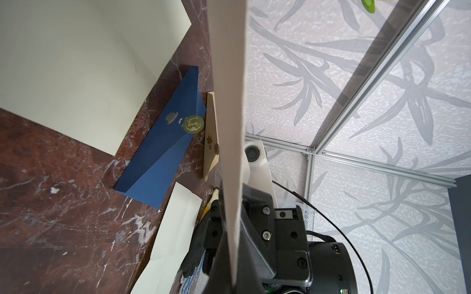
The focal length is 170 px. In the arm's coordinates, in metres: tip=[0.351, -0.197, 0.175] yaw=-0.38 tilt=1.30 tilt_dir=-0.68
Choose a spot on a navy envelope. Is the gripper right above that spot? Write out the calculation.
Navy envelope: at (154, 154)
Where the gripper would land: (36, 172)
Error right in the picture: about 0.080 m
Error up in the picture: about -0.053 m (measured in the arm's xy plane; from this camera angle, the point appears above the landing spot)
Picture right, in the arm's axes = (cos(yaw), sin(yaw)) = (cos(-0.38), sin(-0.38)) = (0.929, -0.371)
Picture up, in the arm's axes = (-sin(yaw), cos(yaw)) = (0.371, 0.929)
Move = error right * picture right + error up * picture up = 0.080 * (0.929, -0.371) + (-0.053) * (0.371, 0.929) = (0.055, -0.079) m
Goal = tip + move = (0.351, -0.197) + (0.055, -0.079) = (0.406, -0.276) m
Length of the move = sqrt(0.055^2 + (-0.079)^2) = 0.096 m
Lined up (within 0.02 m)? 0.096 >= 0.02, so no
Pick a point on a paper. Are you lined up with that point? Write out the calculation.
Paper: at (154, 282)
Where the gripper would land: (36, 172)
Error right in the picture: about -0.018 m (measured in the arm's xy plane; from this camera angle, the point appears right of the landing spot)
Error up in the picture: about -0.301 m
Picture right, in the arm's axes = (cos(yaw), sin(yaw)) = (cos(-0.38), sin(-0.38)) = (0.929, -0.371)
Picture up, in the arm's axes = (-sin(yaw), cos(yaw)) = (0.371, 0.929)
Move = error right * picture right + error up * picture up = -0.018 * (0.929, -0.371) + (-0.301) * (0.371, 0.929) = (-0.128, -0.273) m
Goal = tip + move = (0.351, -0.197) + (-0.128, -0.273) = (0.223, -0.470) m
Length of the move = sqrt((-0.128)^2 + (-0.273)^2) = 0.302 m
Lined up (within 0.02 m)? 0.302 >= 0.02, so no
